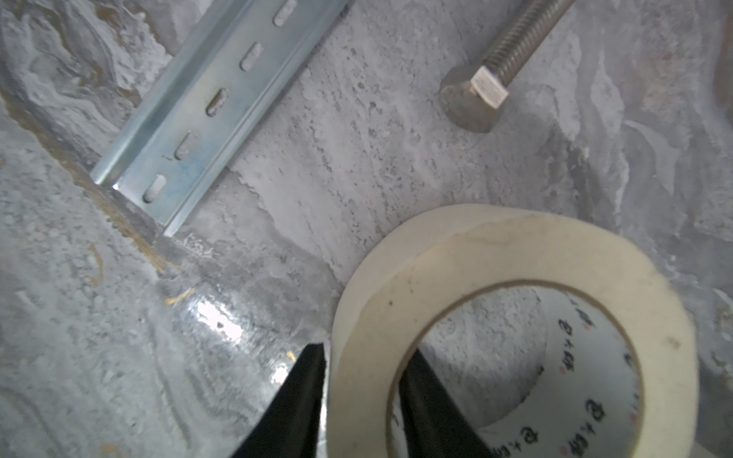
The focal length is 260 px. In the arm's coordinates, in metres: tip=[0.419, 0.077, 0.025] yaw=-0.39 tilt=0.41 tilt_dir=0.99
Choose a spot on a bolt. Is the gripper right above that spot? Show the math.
Bolt: pixel (488, 78)
Spot straight below the gripper: (361, 360)
Error right in the picture ≈ 0.041 m
Error up in the picture ≈ 0.092 m
Picture right, in the arm's axes = (cos(yaw), sin(yaw)) = (cos(-0.39), sin(-0.39)) = (0.925, -0.380)
Picture up, in the arm's axes = (-sin(yaw), cos(yaw)) = (0.380, 0.925)
Move = error right × picture right + error up × picture up = 0.041 × (0.925, -0.380) + 0.092 × (0.380, 0.925) = (0.073, 0.070) m
Target = tip + move = (0.419, 0.077) + (0.073, 0.070) = (0.492, 0.147) m
Length of the move = √(0.073² + 0.070²) = 0.101 m
Lined up (within 0.02 m)? 0.101 ≥ 0.02, so no
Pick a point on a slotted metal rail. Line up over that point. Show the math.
Slotted metal rail: pixel (206, 107)
Spot straight below the gripper: (361, 360)
Error right in the picture ≈ -0.058 m
Error up in the picture ≈ 0.089 m
Picture right, in the arm's axes = (cos(yaw), sin(yaw)) = (cos(-0.39), sin(-0.39)) = (0.925, -0.380)
Picture up, in the arm's axes = (-sin(yaw), cos(yaw)) = (0.380, 0.925)
Move = error right × picture right + error up × picture up = -0.058 × (0.925, -0.380) + 0.089 × (0.380, 0.925) = (-0.020, 0.104) m
Target = tip + move = (0.419, 0.077) + (-0.020, 0.104) = (0.399, 0.181) m
Length of the move = √((-0.020)² + 0.104²) = 0.106 m
Lined up before moving (within 0.02 m)? 0.106 ≥ 0.02, so no
